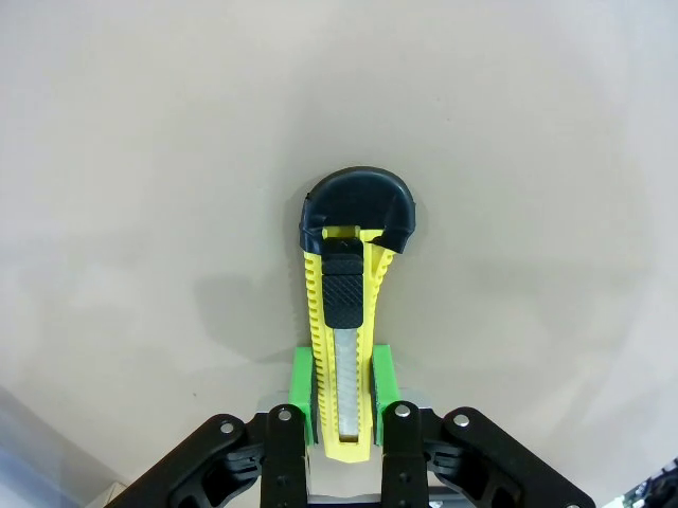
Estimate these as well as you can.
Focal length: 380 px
Going straight from the surface at x=177, y=396 to the knife at x=341, y=328 covers 10 cm.
The actual distance between the surface at x=645, y=296 and the surface at x=89, y=482 is close to 39 cm.
The knife at x=341, y=328 is at a depth of 14 cm.
Between the surface at x=145, y=228 and the surface at x=374, y=131, the distance is 9 cm.
Comparing how far the surface at x=558, y=481 and the surface at x=89, y=482 are from the camera, the farther is the surface at x=89, y=482.
The actual distance between the surface at x=558, y=481 and the surface at x=65, y=428 is close to 26 cm.
